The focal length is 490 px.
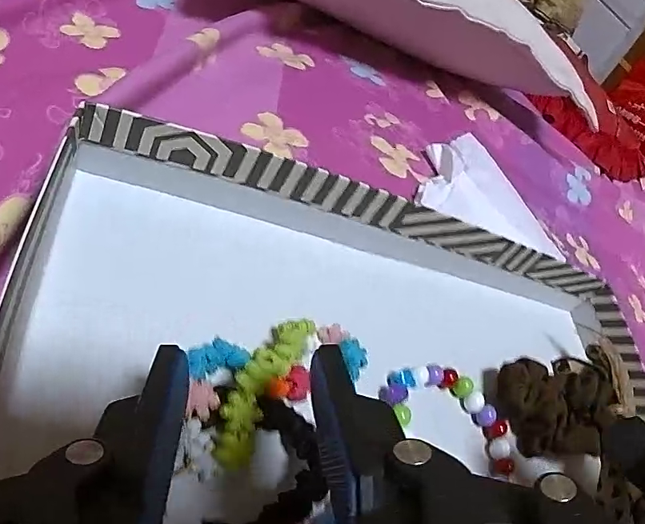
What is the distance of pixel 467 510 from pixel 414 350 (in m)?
0.156

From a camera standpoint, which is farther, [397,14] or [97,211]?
[397,14]

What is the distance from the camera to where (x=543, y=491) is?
7.1 cm

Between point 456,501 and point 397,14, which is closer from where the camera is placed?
point 456,501

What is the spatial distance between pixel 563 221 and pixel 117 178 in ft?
1.317

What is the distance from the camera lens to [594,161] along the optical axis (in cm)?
62.1

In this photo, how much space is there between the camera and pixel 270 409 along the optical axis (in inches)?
6.12

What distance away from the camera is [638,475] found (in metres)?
0.134

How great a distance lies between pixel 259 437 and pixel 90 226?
0.101 meters

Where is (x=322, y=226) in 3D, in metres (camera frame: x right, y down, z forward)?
(0.000, -0.016, 0.228)

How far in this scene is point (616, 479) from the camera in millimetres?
184

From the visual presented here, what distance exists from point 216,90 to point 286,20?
150 mm

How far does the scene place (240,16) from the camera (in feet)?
1.033

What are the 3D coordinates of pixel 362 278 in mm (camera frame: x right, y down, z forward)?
(19, 8, 233)

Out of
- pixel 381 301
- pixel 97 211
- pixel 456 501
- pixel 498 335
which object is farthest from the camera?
pixel 498 335

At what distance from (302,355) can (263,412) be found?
0.032 metres

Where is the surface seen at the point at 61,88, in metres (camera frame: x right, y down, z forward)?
(-0.130, -0.088, 0.212)

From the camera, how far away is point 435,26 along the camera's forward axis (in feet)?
1.221

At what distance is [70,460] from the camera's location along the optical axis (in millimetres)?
72

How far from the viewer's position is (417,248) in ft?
0.814

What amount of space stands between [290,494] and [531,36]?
16.99 inches

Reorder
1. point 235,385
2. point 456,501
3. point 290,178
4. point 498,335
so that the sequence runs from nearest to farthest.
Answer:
point 456,501 < point 235,385 < point 290,178 < point 498,335

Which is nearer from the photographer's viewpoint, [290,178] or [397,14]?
[290,178]
